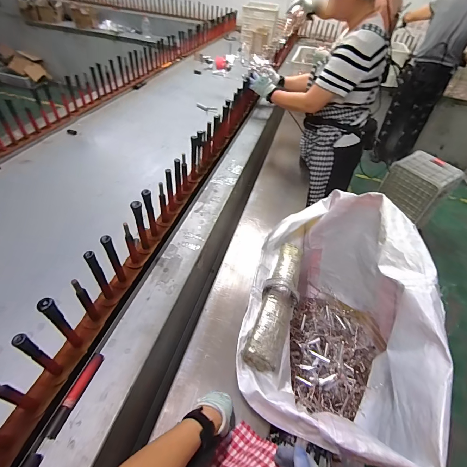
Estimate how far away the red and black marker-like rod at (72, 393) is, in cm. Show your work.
Opposite edges: (99, 354), (47, 438)
Real size ~ 17.1 cm
Size in the image = sqrt((99 - 47)**2 + (438 - 354)**2) = 99 px
Focal length ~ 270 px
Distance from the camera = focal length * real size / size in the image = 270 * 17.1 / 99 = 46.6 cm
